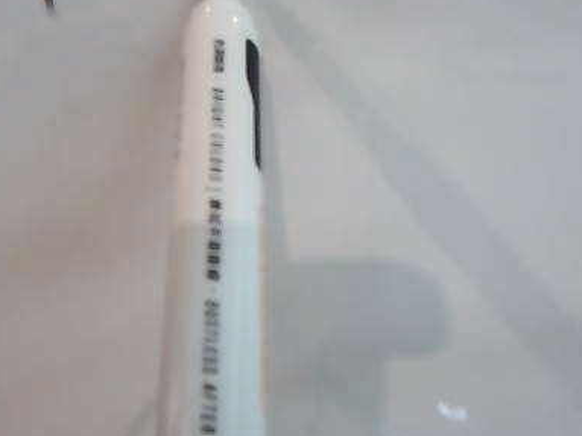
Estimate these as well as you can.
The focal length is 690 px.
From the camera, how far is the white plastic marker pen at <218, 240>?
The camera is 10 centimetres from the white plastic marker pen at <218, 240>.

Compute the norm of the vector from pixel <190, 190> to pixel <240, 218>.
I get 1 centimetre.

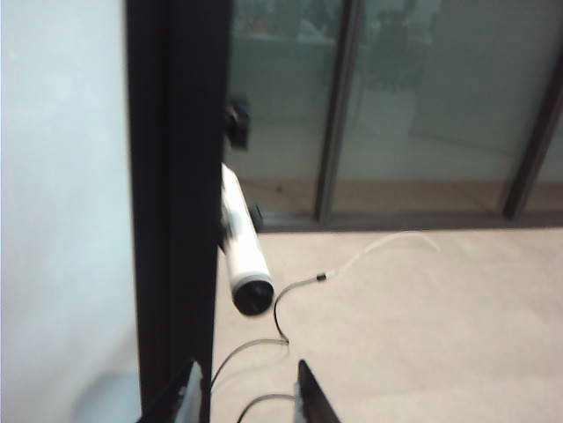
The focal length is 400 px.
From the camera, how far is the beige floor at <422, 335>?
The camera is 137 centimetres from the beige floor at <422, 335>.

Compute the norm of the vector from the marker pen at <244, 251> to the beige floor at <422, 335>.
I get 137 centimetres.

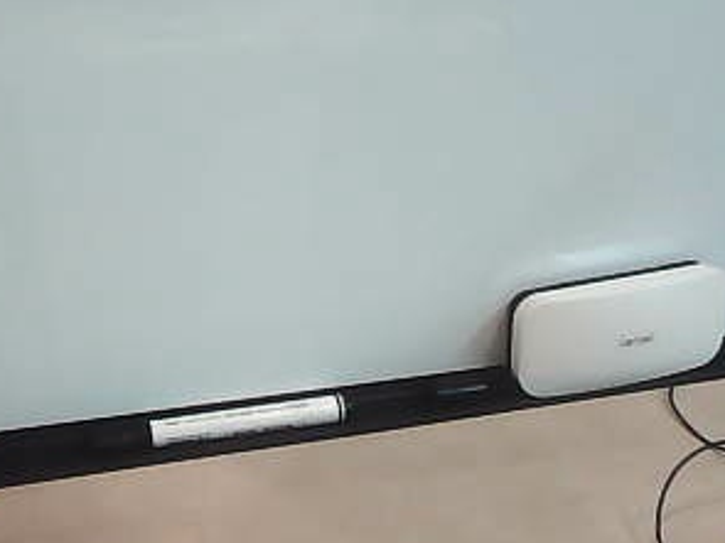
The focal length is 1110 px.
From the camera, how far is pixel <514, 148>?
The camera is 60 centimetres from pixel <514, 148>.

Compute the norm of the vector from the white eraser at <623, 328> to pixel <13, 531>.
I get 121 centimetres.

